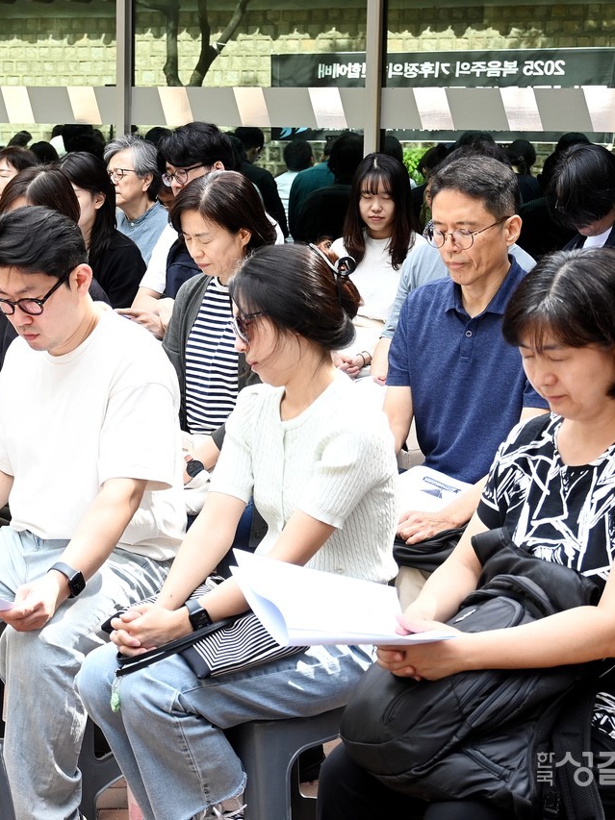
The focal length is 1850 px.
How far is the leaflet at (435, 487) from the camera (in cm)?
352.0
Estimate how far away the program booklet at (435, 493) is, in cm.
352.0
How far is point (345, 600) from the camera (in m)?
2.623
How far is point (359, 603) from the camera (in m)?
2.623
